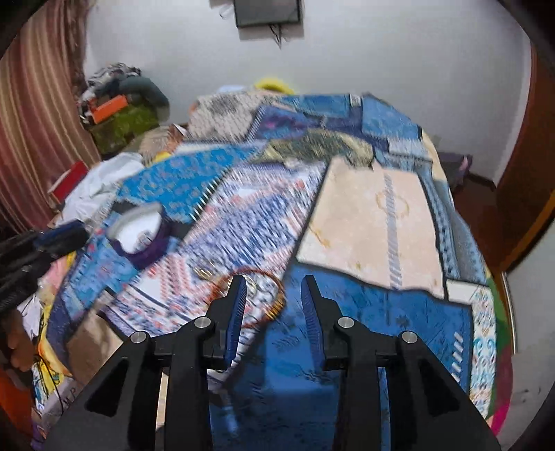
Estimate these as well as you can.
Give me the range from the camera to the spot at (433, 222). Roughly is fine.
Close to 23 cm.
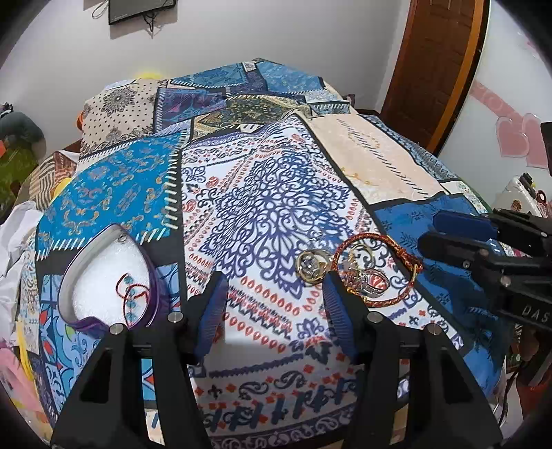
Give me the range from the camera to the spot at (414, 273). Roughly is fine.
Close to 12 cm.
